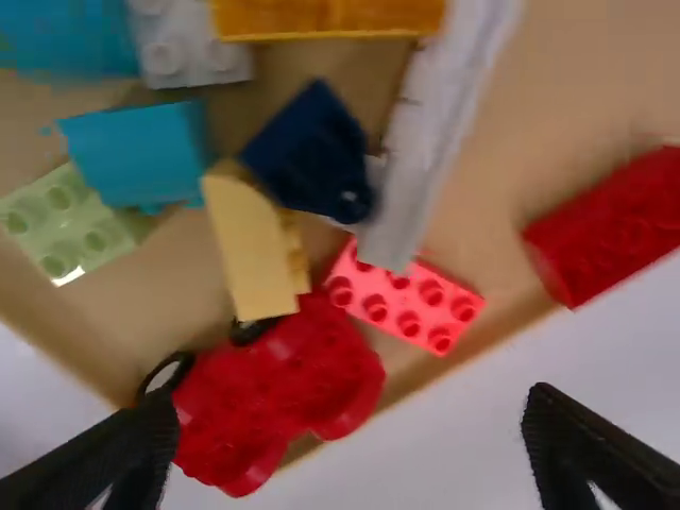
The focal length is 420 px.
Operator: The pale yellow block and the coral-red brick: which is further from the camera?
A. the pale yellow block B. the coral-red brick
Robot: B.
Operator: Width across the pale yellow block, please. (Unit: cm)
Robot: 2.5 cm
